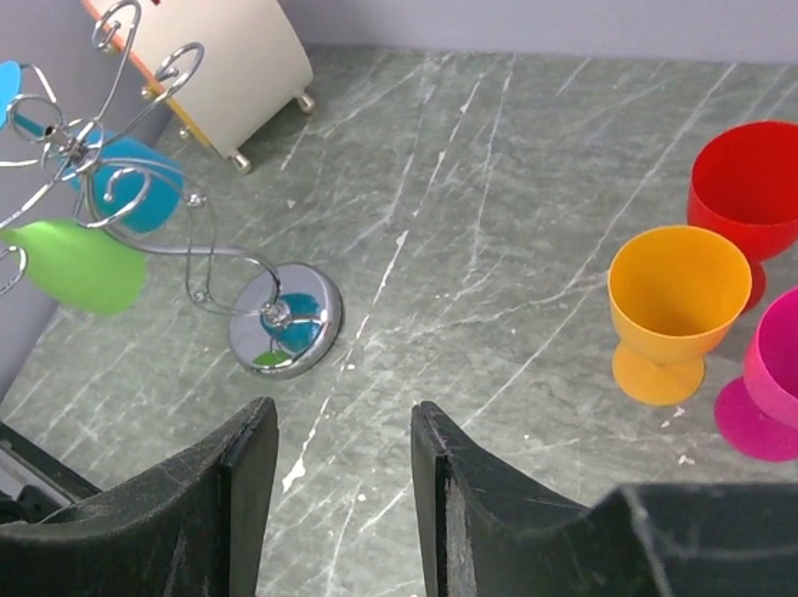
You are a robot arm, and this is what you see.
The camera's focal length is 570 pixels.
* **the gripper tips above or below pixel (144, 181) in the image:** Below.
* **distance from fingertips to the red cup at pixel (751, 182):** 42 centimetres.
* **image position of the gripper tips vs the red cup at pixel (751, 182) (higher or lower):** Lower.
